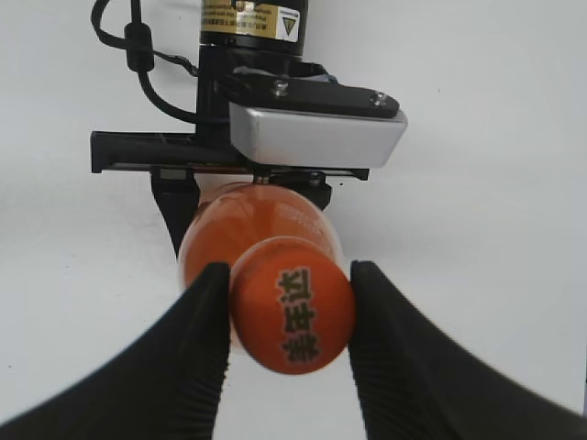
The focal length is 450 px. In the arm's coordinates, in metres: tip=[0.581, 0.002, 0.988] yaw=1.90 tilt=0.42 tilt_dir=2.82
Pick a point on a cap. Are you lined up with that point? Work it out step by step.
Cap: pixel (292, 316)
Going straight down, the gripper lands at: (292, 300)
Error right in the picture ≈ -0.005 m
Error up in the picture ≈ 0.003 m
Picture right, in the arm's axes = (cos(yaw), sin(yaw)) = (cos(1.90), sin(1.90)) = (-0.323, 0.946)
Picture up, in the arm's axes = (-sin(yaw), cos(yaw)) = (-0.946, -0.323)
Move = error right × picture right + error up × picture up = -0.005 × (-0.323, 0.946) + 0.003 × (-0.946, -0.323) = (-0.001, -0.006) m
Goal = tip + move = (0.581, 0.002) + (-0.001, -0.006) = (0.580, -0.004) m
Distance to move = √((-0.001)² + (-0.006)²) = 0.006 m
Lined up (within 0.02 m)? 0.006 < 0.02, so yes
